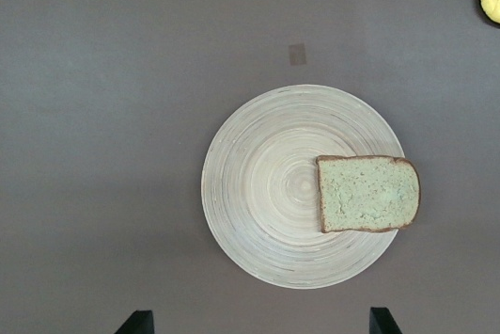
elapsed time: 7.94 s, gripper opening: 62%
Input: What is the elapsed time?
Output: 7.94 s
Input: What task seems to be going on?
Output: The gripper seems to be placing a slice of bread on a plate or picking it up.
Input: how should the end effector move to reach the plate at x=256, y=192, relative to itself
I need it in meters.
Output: 0.04 to the left, 0.01 up, 0.39 forward
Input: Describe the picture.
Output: A slice of bread lies partly over the edge of a round, light-coloured plate on a grey-brown surface, with dark gripper tips at the bottom and a bit of something yellow in the top right corner.
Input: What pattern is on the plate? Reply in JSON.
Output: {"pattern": "concentric rings"}
